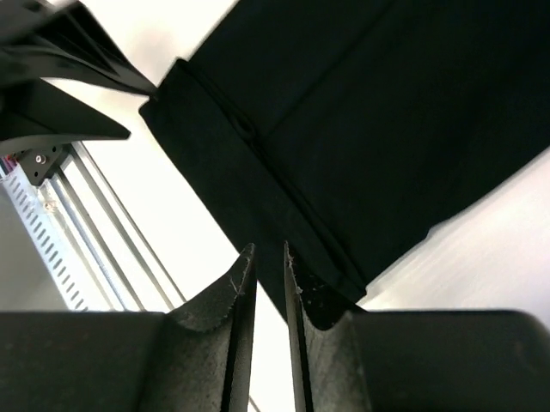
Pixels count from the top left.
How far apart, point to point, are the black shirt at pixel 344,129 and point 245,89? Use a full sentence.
Going straight from the black shirt at pixel 344,129 to point 245,89 covers 9.5 centimetres.
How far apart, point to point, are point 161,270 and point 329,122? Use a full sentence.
Going straight from point 161,270 to point 329,122 covers 20.8 centimetres.
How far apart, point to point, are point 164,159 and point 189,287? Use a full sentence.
Going straight from point 164,159 to point 189,287 covers 12.7 centimetres.
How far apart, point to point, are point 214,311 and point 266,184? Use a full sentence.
Going straight from point 214,311 to point 266,184 covers 20.3 centimetres.
